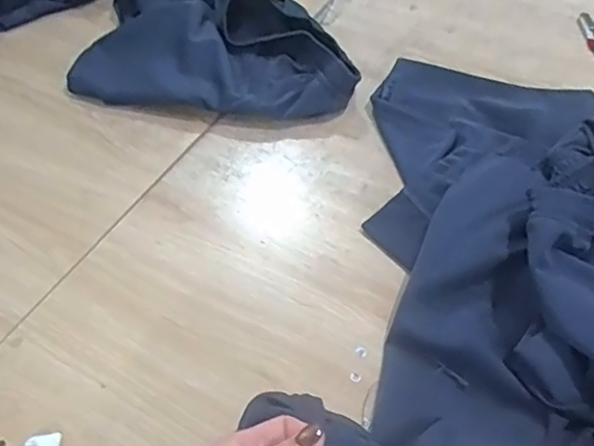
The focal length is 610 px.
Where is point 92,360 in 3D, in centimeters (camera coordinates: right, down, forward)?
(-19.4, 13.1, 57.2)

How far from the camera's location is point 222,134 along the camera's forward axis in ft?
2.49

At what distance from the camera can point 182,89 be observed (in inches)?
31.63

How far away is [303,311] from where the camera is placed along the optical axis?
1.961 feet

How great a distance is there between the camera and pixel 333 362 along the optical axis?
0.56m

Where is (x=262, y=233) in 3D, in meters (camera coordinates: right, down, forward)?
(-0.037, 0.012, 0.661)

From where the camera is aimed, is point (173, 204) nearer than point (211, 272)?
No

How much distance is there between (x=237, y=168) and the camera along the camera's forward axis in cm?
72.1

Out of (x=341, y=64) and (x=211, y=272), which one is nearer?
(x=211, y=272)

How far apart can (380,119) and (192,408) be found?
41.4cm

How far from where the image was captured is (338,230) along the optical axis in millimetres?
658

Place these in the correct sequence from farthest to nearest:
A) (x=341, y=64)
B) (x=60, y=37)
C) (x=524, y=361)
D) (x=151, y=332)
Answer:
1. (x=60, y=37)
2. (x=341, y=64)
3. (x=151, y=332)
4. (x=524, y=361)

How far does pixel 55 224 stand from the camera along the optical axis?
2.276 feet

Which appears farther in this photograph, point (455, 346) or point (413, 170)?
point (413, 170)

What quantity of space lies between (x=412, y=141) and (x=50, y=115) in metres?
0.46

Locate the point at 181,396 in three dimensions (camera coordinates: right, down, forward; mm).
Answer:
(-105, 158, 545)

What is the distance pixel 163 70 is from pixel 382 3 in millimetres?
332

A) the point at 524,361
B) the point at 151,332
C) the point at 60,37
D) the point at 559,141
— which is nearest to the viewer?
the point at 524,361

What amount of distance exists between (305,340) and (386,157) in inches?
10.17

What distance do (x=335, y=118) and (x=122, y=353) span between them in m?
0.38

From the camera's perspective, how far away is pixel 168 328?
58.8cm

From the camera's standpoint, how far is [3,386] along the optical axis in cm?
56.8

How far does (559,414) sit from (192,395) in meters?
0.32
